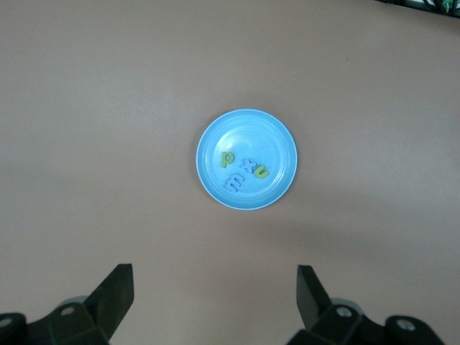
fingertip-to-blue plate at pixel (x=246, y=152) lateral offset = right: 39mm
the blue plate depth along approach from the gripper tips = 410mm
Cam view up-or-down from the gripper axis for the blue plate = up
